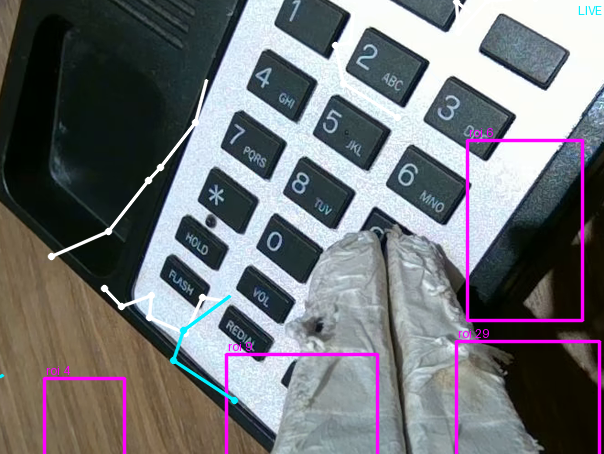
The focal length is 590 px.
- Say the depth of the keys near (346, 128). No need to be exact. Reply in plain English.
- Its depth is about 12cm.
